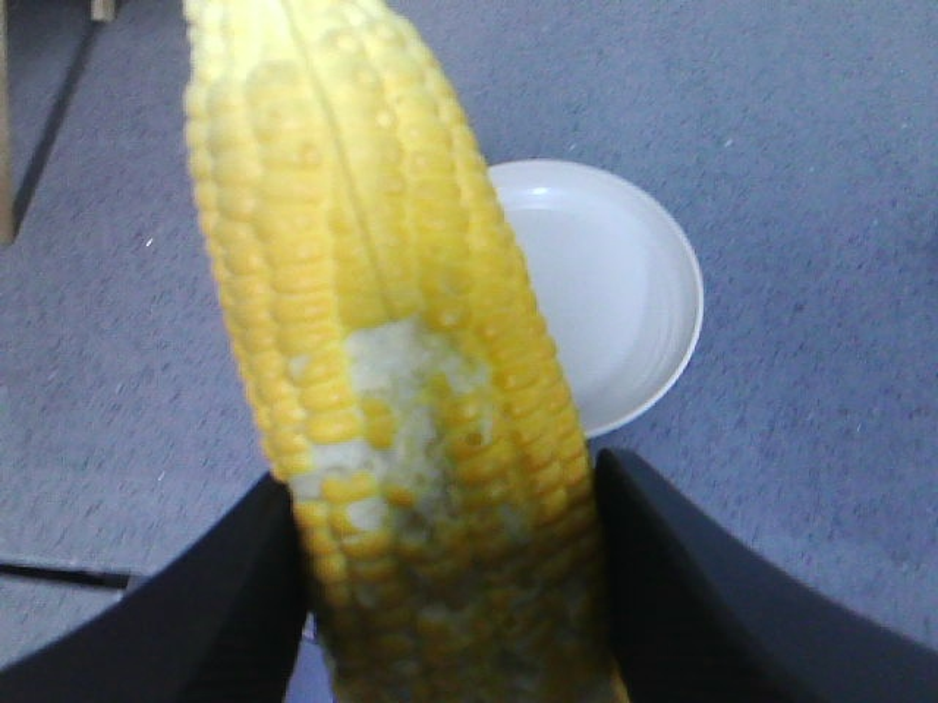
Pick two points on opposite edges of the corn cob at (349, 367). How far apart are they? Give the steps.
Actual size ≈ 4.3 cm
Edge pixels: (248, 398), (538, 311)
Apparent size = √((538 - 248)² + (398 - 311)²) = 303 px
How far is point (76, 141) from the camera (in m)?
0.57
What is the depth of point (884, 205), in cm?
47.3
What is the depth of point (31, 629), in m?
0.39
